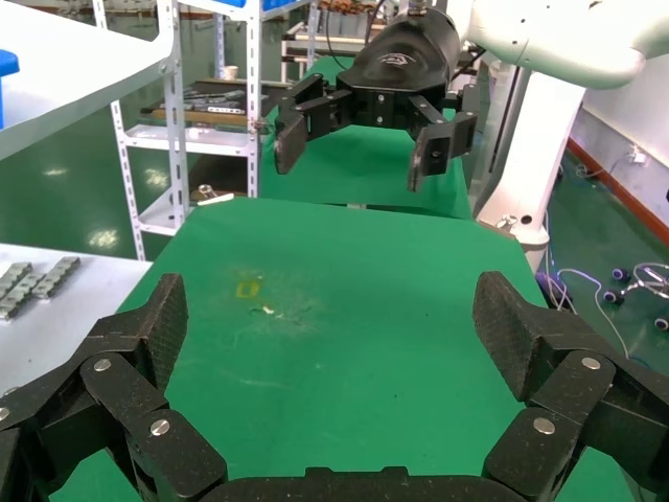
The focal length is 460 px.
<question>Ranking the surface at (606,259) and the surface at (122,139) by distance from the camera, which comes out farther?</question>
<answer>the surface at (606,259)</answer>
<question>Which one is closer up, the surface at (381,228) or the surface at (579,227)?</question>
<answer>the surface at (381,228)</answer>
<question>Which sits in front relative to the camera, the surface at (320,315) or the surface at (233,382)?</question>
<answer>the surface at (233,382)</answer>
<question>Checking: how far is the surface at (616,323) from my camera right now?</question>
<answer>6.7 ft</answer>
